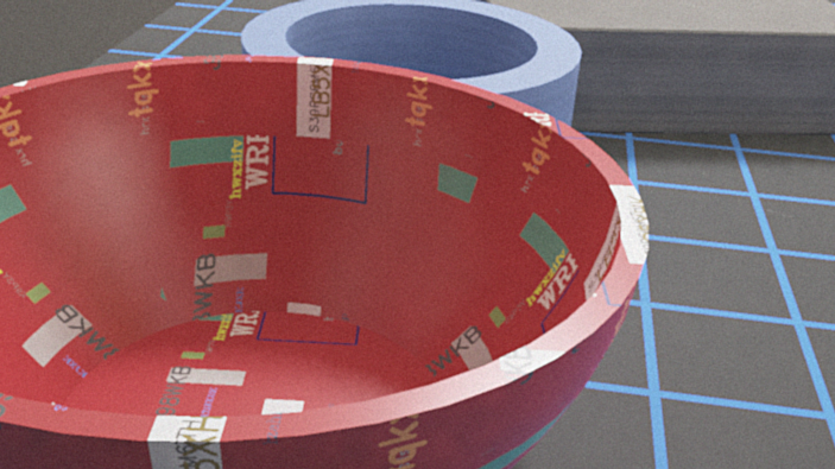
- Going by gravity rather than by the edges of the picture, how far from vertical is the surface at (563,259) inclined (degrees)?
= 21
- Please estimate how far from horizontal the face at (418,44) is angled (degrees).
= 90
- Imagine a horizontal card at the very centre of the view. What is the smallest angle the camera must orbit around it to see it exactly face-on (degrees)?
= 62
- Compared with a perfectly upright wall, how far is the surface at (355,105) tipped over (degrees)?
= 14
